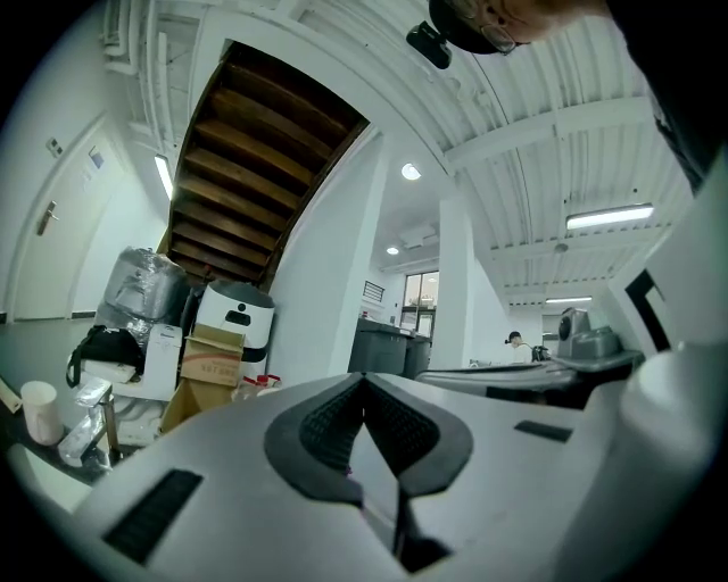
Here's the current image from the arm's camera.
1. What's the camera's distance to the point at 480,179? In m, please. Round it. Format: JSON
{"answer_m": 1.4}
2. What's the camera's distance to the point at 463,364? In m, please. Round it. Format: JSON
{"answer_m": 1.0}
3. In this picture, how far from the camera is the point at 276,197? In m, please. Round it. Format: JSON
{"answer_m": 1.4}
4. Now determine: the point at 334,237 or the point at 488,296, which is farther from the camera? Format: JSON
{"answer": "point at 488,296"}
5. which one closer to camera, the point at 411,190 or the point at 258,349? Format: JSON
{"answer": "point at 258,349"}
